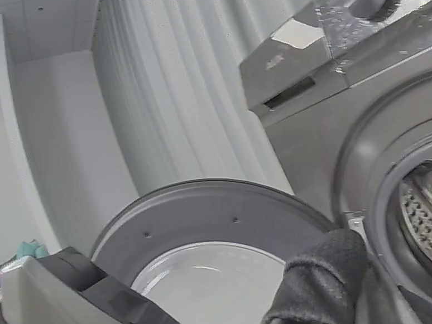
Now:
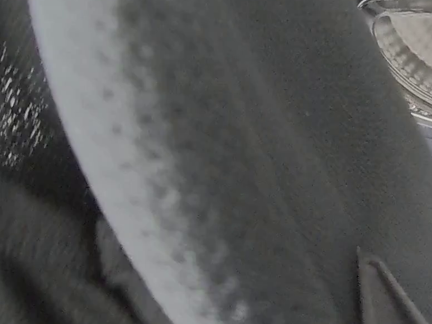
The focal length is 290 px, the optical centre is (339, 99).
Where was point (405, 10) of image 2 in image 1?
out of view
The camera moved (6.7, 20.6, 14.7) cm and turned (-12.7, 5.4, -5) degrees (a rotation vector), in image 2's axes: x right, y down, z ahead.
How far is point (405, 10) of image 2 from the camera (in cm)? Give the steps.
Match in image 1: out of view, so can't triangulate
Depth by eye: about 52.2 cm
